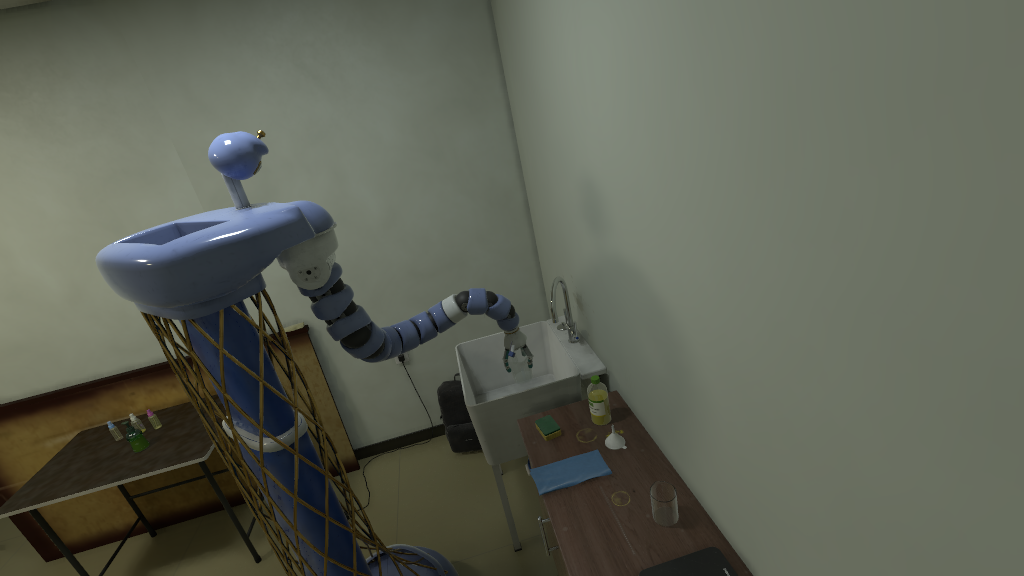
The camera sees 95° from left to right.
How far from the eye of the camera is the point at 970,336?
0.495 metres

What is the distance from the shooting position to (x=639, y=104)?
3.541 feet

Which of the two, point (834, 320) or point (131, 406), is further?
point (131, 406)

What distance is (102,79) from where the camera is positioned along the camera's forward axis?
6.924 feet

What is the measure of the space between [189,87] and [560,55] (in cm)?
179.8

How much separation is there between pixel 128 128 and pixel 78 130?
0.675ft

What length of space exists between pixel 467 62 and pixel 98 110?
171.6 centimetres

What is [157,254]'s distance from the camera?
1.013 metres

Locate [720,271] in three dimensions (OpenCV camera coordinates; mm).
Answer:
(414, -33, 930)

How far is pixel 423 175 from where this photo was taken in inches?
99.30

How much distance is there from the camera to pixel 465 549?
7.465 feet

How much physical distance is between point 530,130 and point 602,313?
95.2cm

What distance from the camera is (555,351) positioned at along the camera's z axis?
233.2 cm

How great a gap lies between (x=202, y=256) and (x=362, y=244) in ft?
5.183

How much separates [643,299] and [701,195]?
48.7cm

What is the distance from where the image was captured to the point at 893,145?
1.717 feet

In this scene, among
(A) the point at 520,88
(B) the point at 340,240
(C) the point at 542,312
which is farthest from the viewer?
(C) the point at 542,312

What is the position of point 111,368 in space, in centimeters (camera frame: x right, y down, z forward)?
(-217.9, 43.8, 255.0)

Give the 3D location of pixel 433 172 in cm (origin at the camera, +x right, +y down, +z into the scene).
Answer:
(-42.3, -62.3, 252.7)

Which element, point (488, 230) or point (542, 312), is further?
point (542, 312)

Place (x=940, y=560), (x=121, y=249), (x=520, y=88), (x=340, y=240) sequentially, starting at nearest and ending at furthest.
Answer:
(x=940, y=560), (x=121, y=249), (x=520, y=88), (x=340, y=240)

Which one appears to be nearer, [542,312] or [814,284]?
[814,284]

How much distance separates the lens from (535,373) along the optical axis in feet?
8.227
